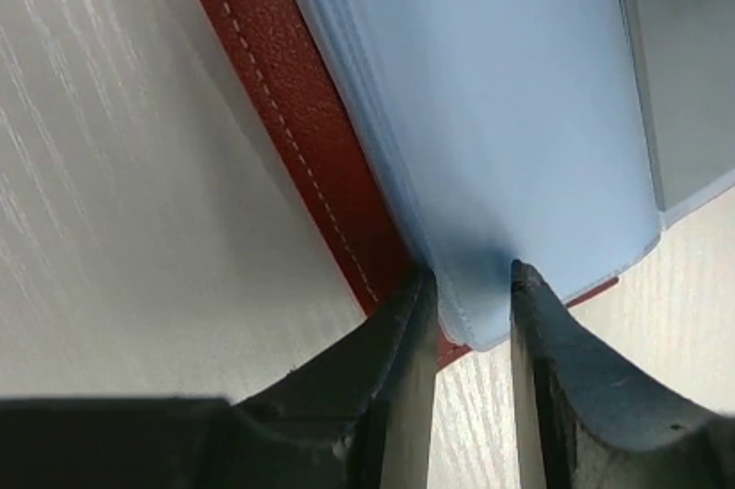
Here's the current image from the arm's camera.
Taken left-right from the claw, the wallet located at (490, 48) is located 3 mm to the right.
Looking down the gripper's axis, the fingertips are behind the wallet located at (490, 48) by 22 mm.
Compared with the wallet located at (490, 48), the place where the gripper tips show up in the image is lower.
